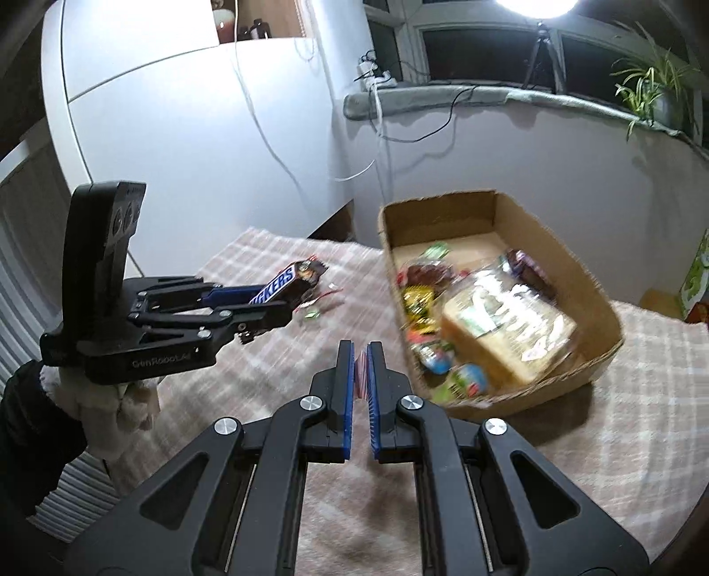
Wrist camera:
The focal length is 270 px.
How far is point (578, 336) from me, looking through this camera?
17 cm
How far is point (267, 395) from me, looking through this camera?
23 cm
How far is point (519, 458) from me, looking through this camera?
5 cm
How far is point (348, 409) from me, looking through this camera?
7 cm
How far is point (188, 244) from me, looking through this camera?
42 cm
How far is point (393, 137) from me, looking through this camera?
64 cm
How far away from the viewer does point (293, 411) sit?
7 cm
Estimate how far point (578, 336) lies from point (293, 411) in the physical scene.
22 cm
